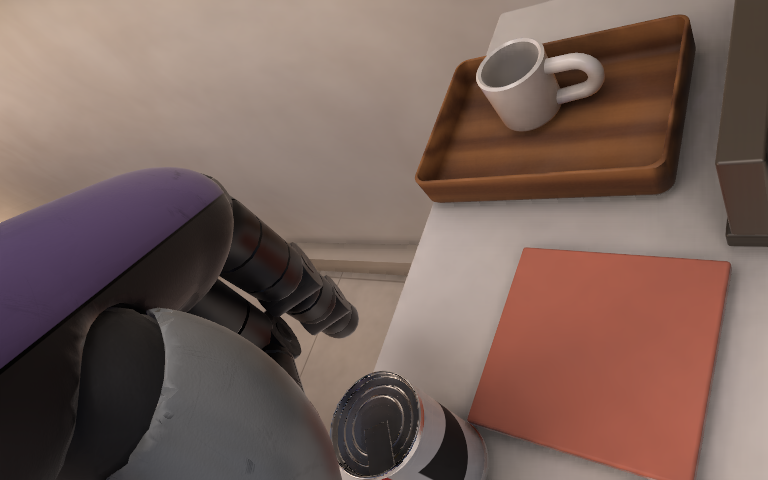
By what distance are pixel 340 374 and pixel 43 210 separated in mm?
1529

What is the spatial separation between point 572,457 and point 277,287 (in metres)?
0.179

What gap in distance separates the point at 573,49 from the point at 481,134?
9.3 centimetres

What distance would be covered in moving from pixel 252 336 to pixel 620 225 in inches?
9.27

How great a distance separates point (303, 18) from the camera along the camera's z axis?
0.970 metres

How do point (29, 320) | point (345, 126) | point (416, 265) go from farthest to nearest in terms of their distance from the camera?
1. point (345, 126)
2. point (416, 265)
3. point (29, 320)

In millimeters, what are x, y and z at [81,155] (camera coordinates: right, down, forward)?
(-996, -278, 1883)

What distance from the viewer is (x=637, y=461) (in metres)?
0.276

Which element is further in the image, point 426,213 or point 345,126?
point 426,213

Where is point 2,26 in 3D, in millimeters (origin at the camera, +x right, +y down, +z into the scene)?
(-886, -496, 1329)

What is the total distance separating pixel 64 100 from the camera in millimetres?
1562

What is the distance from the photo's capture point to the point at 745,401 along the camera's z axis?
272mm

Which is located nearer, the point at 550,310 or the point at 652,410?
the point at 652,410

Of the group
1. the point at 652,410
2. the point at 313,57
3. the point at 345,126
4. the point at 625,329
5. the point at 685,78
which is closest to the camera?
the point at 652,410

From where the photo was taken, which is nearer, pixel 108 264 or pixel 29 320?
pixel 29 320

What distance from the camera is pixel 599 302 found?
1.082 ft

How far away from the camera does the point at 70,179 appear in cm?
213.8

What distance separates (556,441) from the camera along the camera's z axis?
302 mm

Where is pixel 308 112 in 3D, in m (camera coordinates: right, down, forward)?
(-0.160, -0.270, 1.213)

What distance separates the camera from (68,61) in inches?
53.85

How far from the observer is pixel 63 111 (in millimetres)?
1627

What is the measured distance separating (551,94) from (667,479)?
0.867 ft

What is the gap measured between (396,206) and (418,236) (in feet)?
0.482
